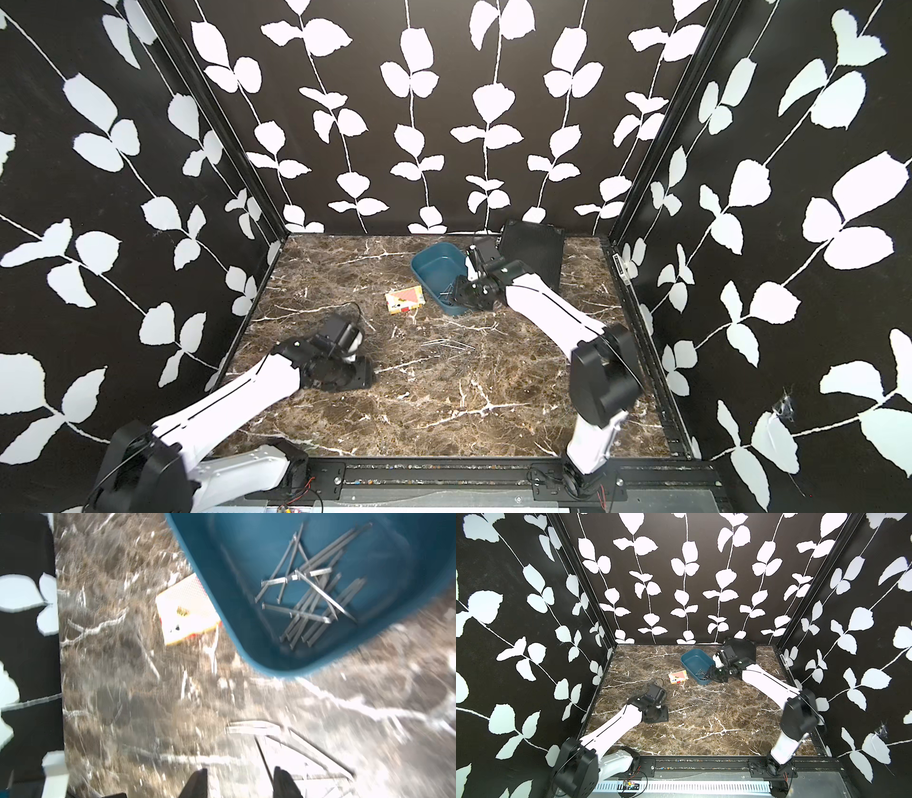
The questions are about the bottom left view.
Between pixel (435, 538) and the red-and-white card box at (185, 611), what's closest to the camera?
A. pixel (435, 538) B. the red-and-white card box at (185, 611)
A
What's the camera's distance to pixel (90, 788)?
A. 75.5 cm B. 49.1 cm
B
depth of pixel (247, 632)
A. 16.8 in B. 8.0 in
B
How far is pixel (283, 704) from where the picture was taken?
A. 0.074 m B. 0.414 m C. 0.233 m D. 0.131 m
C
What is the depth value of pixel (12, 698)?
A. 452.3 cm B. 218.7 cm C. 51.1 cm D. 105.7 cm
C
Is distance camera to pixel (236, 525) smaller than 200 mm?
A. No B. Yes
A
